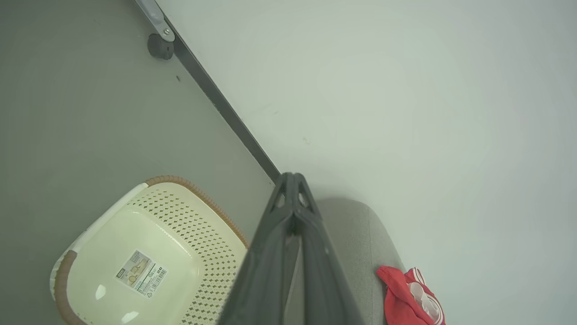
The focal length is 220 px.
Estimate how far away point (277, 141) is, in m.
0.77
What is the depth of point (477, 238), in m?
0.79
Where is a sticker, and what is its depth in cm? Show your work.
Pixel: (141, 274)
Edge pixels: (125, 263), (159, 286)
Size in pixels = √((159 - 125)² + (286 - 263)²) = 41 px
Actual size ≈ 8.3 cm
Depth = focal length × actual size / size in pixels = 220 × 8.3 / 41 = 44.5 cm
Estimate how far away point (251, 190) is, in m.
0.78
